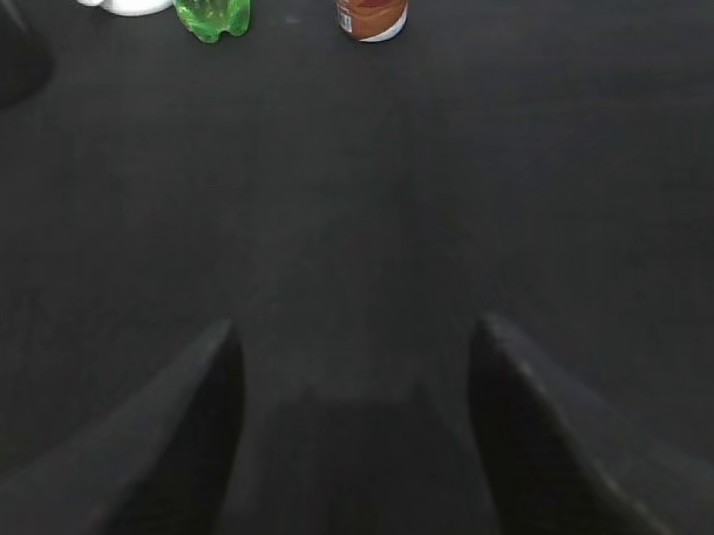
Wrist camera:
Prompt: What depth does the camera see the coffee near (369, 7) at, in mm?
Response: 402

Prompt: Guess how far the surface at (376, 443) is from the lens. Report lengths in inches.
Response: 10.8

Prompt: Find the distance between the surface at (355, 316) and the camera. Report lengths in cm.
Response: 31.2

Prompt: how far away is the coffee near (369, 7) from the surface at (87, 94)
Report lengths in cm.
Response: 22.4

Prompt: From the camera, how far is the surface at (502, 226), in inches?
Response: 13.1

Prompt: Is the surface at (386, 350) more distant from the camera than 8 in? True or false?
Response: True

